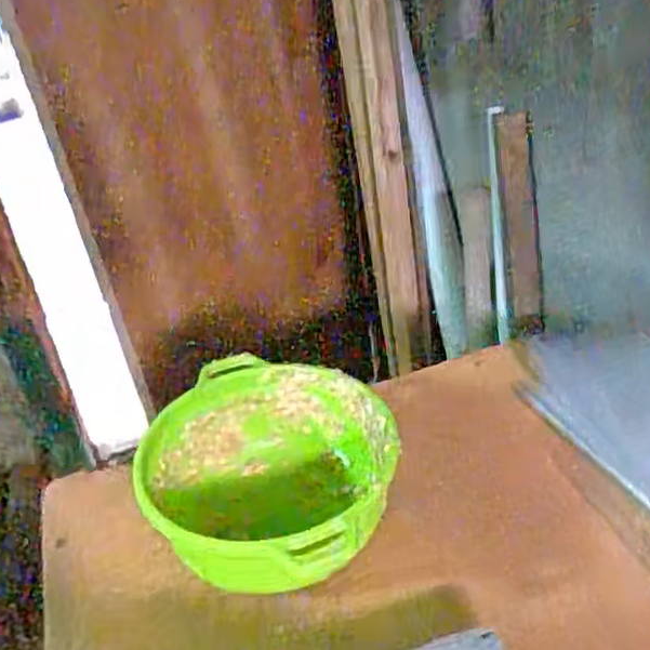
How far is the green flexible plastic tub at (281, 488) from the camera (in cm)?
65.7
